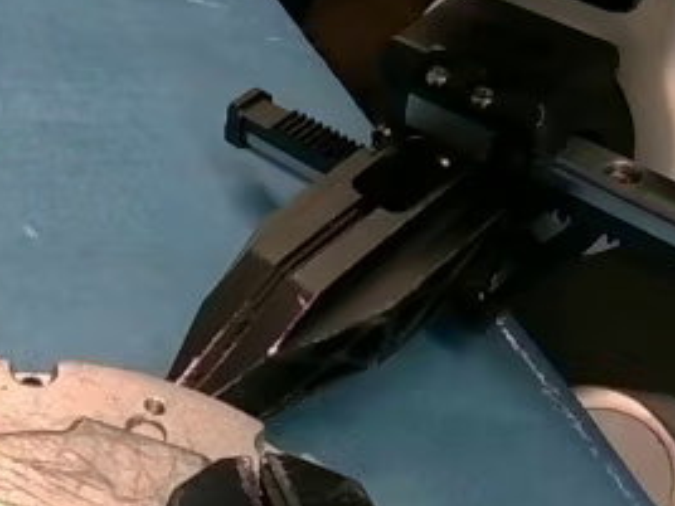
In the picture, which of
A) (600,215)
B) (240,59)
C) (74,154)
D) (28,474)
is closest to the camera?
(28,474)

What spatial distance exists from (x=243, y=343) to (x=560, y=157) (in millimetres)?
66

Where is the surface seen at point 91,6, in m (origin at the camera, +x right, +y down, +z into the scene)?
(-0.067, -0.067, 0.271)

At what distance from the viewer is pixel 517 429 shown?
0.660ft

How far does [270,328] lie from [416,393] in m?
0.047

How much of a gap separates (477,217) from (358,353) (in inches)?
1.37

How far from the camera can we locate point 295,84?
0.278 m

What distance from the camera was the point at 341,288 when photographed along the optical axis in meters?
0.167

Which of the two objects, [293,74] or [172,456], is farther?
[293,74]

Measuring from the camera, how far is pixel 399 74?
0.192 metres

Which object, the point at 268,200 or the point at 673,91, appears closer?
the point at 673,91

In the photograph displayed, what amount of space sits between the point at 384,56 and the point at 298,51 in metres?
0.104

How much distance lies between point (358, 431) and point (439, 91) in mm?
63

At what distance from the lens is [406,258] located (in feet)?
0.575

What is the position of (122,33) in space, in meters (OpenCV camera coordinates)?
(-0.058, -0.059, 0.267)

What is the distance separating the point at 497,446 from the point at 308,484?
0.106 m

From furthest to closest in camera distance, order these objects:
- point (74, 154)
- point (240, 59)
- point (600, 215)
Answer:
point (240, 59)
point (74, 154)
point (600, 215)

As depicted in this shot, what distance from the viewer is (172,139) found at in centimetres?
23.6

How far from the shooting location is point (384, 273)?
0.172m

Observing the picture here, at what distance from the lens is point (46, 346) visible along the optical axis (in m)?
0.176

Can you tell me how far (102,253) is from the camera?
0.655 feet

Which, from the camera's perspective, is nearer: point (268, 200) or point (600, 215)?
point (600, 215)

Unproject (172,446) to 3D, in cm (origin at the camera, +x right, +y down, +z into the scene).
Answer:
(-1.9, 2.3, 11.3)
